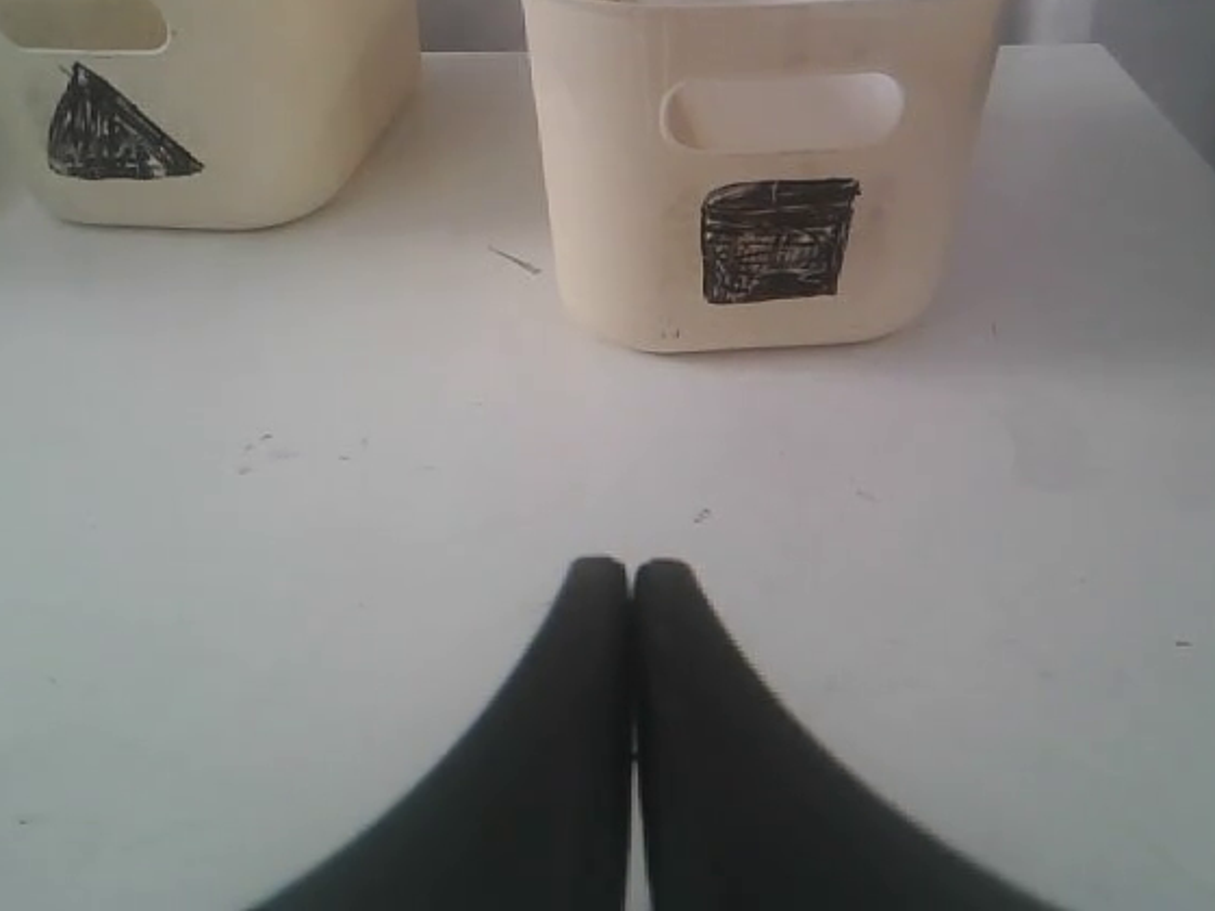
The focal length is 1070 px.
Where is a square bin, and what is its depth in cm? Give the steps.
Position in the image: (771, 239)
Edges: (539, 110), (979, 110)
Size in the image = 979 - 539 = 440 px
Physical size ≈ 15.7 cm
Depth = focal length × physical size / size in the image = 1070 × 15.7 / 440 = 38.2 cm
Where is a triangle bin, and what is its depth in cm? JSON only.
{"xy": [185, 66], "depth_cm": 47.9}
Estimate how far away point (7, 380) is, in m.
0.45
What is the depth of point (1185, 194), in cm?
55.6
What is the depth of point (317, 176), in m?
0.55
